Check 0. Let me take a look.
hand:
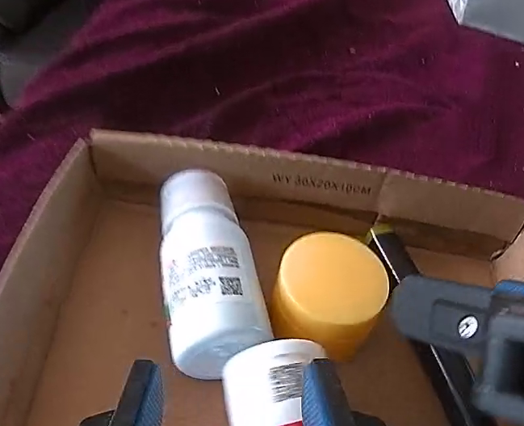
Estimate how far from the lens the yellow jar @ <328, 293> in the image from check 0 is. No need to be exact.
163 millimetres.
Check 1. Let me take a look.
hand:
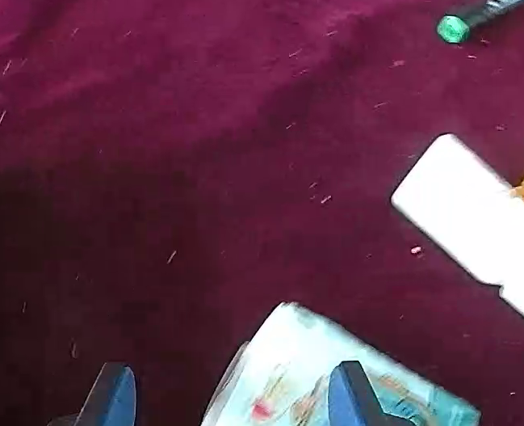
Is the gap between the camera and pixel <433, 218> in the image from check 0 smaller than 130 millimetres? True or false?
False.
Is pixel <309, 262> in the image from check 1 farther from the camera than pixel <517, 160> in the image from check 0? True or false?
False.
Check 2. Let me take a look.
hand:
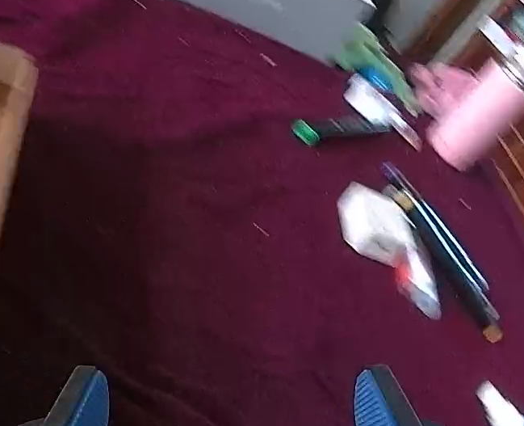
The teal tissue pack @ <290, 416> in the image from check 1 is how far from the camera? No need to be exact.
109 millimetres.
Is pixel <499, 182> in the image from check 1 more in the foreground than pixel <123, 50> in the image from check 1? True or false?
True.
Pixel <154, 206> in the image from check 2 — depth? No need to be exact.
283 millimetres.
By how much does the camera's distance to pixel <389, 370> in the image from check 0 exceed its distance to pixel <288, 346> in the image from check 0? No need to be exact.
36 millimetres.
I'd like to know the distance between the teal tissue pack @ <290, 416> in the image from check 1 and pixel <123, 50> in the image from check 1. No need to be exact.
168 millimetres.
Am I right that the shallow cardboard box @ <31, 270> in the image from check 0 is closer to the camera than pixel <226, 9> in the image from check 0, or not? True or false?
True.
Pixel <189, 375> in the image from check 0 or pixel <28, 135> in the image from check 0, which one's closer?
Pixel <189, 375> in the image from check 0.
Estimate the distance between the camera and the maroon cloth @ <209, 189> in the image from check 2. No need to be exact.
317 millimetres.
